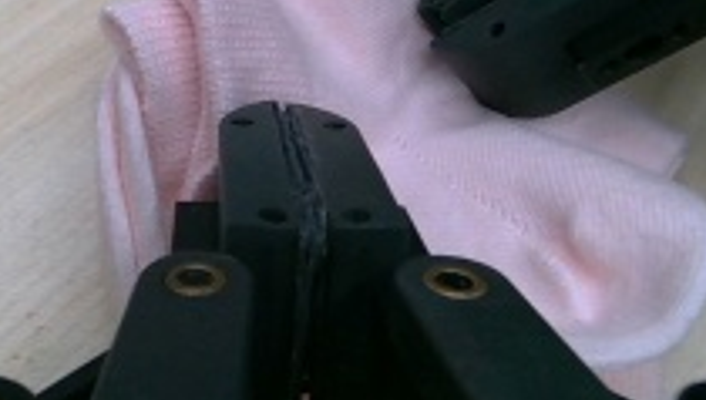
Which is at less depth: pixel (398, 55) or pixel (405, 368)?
pixel (405, 368)

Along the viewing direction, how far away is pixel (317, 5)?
~11.6 cm

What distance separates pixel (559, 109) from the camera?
~12.6 cm

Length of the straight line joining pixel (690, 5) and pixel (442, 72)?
~3.7 cm

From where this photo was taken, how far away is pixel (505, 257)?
~10.9 cm

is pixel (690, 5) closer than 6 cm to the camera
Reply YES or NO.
NO

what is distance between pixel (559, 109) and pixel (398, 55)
~2.7 cm

